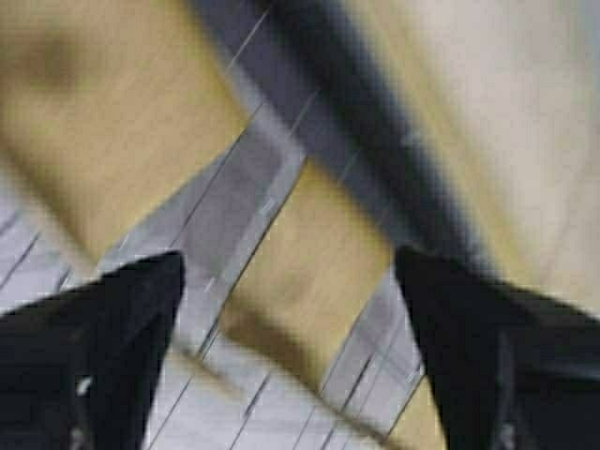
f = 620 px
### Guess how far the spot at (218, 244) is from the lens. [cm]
148.9 cm

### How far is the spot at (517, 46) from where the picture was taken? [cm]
106.7 cm

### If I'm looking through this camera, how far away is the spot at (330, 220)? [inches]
46.0 in

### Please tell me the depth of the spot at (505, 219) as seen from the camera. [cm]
119.5 cm

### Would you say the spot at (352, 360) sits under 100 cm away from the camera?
nope

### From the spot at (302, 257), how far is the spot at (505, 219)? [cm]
40.3 cm

